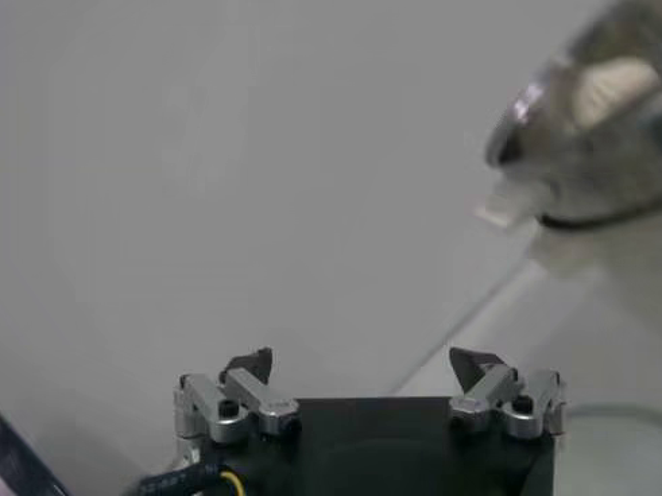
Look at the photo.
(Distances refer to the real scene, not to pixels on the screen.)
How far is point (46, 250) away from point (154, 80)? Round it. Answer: roughly 31 cm
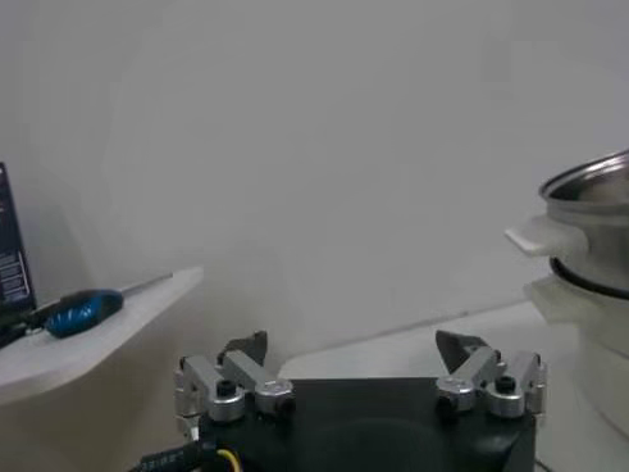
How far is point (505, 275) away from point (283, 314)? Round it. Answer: roughly 38 cm
